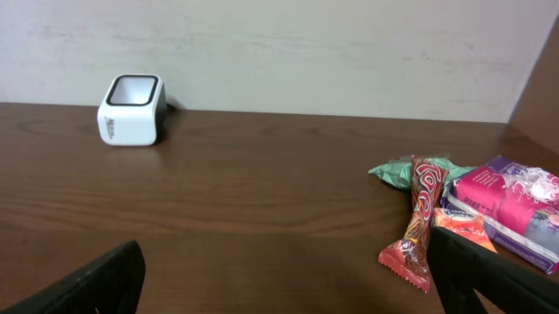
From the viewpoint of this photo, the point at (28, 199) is 34.0 centimetres away.
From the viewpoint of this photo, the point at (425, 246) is 29.8 centimetres away.
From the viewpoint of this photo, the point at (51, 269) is 26.4 centimetres away.
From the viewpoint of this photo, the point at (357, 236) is 32.2 centimetres away.
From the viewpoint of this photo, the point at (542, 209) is 30.2 centimetres away.
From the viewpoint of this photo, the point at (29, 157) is 41.3 centimetres away.
